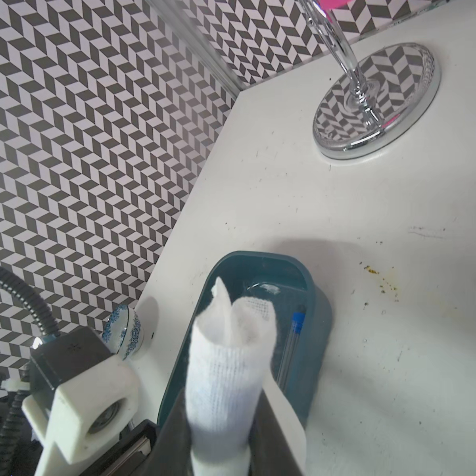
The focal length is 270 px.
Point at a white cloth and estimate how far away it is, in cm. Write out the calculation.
Pixel: (237, 357)
Edges: (187, 372), (261, 388)
Apparent span = sqrt((261 - 187)**2 + (388 - 372)**2) = 76 px
Actual span ~ 1.9 cm
Depth = focal length * actual span / apparent span = 270 * 1.9 / 76 = 6.8 cm
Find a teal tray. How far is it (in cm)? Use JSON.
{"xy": [271, 276], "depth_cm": 34.3}
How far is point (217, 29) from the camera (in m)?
0.58
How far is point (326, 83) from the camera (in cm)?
44.4
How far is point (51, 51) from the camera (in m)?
0.49
